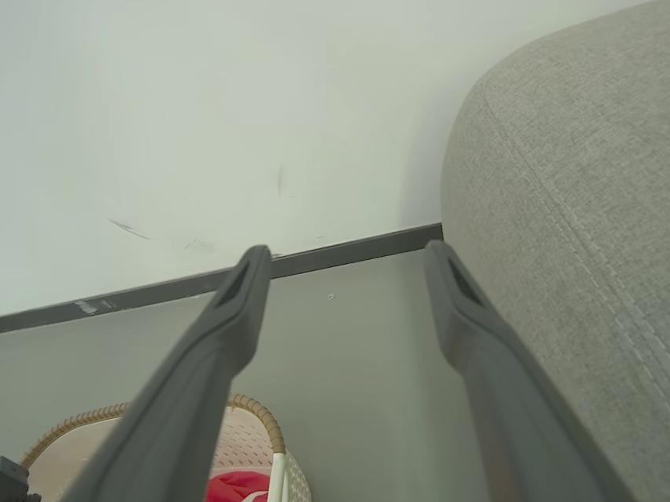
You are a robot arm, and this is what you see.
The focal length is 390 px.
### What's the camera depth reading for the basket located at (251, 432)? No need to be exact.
38 centimetres

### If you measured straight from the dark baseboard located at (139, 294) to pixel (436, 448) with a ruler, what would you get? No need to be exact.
55 centimetres

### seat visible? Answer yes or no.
Yes

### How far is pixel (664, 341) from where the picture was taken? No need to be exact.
13 centimetres

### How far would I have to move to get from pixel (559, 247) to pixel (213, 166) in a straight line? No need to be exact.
43 centimetres

